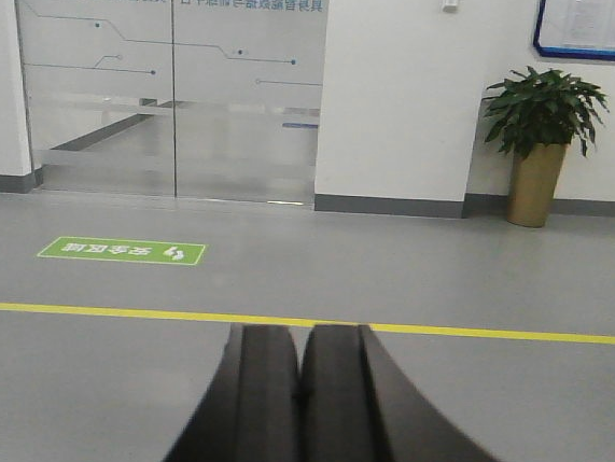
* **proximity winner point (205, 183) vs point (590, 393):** point (590, 393)
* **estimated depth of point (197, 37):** 10 ft
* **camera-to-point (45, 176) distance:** 11 ft
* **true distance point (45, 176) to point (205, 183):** 3 ft
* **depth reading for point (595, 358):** 6 ft
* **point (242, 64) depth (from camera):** 10 ft
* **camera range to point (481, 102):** 11 ft
